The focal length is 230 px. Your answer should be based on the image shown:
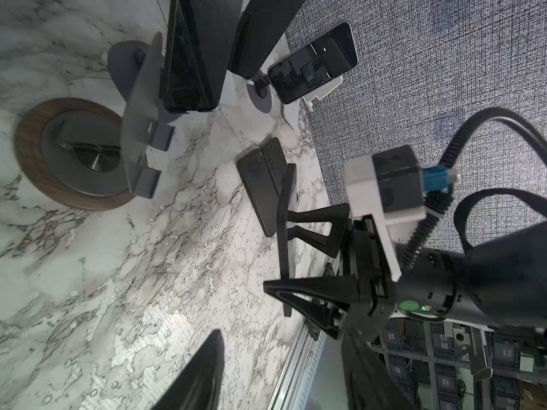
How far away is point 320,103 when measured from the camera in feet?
2.268

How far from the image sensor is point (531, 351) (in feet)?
0.592

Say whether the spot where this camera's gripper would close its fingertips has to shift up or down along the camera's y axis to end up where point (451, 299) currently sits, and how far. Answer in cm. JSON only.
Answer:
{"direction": "down", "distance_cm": 2.0}

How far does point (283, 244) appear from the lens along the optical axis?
210 millimetres

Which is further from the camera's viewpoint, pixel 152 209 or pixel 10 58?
pixel 152 209

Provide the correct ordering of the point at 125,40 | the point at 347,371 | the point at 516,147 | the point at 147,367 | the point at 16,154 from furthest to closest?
the point at 516,147
the point at 125,40
the point at 147,367
the point at 16,154
the point at 347,371

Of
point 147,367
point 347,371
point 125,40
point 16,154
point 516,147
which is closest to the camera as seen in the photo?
point 347,371

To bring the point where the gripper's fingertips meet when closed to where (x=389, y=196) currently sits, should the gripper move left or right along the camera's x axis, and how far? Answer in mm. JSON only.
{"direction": "right", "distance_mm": 67}

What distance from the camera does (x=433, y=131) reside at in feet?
1.955

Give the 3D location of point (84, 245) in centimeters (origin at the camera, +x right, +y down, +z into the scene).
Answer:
(-16.4, 3.3, 20.4)

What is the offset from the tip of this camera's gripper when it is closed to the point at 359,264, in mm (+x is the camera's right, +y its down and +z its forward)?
(66, -8, 89)

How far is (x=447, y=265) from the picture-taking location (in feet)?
0.621

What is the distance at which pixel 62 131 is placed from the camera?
18.6cm

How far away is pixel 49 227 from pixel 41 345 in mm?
82

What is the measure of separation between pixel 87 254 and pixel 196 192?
0.132m

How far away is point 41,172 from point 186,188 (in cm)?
13.3

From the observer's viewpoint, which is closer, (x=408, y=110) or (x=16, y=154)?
(x=16, y=154)

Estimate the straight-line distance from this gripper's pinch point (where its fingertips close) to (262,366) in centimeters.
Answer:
34.9

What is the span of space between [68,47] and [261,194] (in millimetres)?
282

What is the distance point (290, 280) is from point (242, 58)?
284 millimetres

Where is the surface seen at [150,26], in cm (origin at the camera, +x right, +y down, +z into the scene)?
(-14.5, -19.8, 28.2)

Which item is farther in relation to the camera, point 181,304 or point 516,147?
point 516,147

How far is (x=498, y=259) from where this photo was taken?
0.148m

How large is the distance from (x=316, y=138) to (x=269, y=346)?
22.50 inches

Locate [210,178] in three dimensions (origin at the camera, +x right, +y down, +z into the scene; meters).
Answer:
(-0.089, -0.035, 0.332)

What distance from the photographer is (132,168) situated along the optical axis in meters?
0.161

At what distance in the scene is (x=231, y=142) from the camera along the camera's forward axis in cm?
37.9
